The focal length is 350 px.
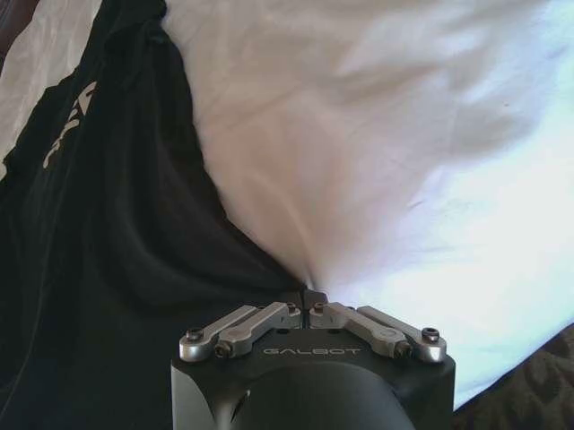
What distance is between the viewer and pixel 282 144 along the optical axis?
9.81 inches

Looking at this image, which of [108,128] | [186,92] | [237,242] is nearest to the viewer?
[237,242]

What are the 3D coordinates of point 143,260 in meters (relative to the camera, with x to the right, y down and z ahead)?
(-0.117, 0.036, 0.296)

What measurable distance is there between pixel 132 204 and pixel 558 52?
326mm

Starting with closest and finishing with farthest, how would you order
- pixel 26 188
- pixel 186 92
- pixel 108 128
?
1. pixel 186 92
2. pixel 108 128
3. pixel 26 188

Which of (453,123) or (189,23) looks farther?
(189,23)

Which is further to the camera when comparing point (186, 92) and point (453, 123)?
point (186, 92)

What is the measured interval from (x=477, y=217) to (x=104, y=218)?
324mm

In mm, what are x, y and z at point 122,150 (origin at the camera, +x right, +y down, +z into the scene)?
(-174, -73, 378)

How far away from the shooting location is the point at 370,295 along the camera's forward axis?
20.4 cm

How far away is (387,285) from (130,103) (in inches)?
14.01

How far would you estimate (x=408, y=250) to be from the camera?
199mm

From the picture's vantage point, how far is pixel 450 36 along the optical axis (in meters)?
0.20

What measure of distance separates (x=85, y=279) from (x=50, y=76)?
0.58 metres

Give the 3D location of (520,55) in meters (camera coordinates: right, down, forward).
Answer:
(0.124, -0.085, 0.181)

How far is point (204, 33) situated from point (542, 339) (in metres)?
0.37

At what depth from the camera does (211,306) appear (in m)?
0.25

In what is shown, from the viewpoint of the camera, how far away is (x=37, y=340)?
1.190ft

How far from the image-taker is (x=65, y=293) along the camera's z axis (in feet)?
1.19

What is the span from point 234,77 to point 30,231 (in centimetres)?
37.9

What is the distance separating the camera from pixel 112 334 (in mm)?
299

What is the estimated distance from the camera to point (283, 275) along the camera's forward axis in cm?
22.9

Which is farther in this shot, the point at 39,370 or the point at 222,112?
the point at 39,370
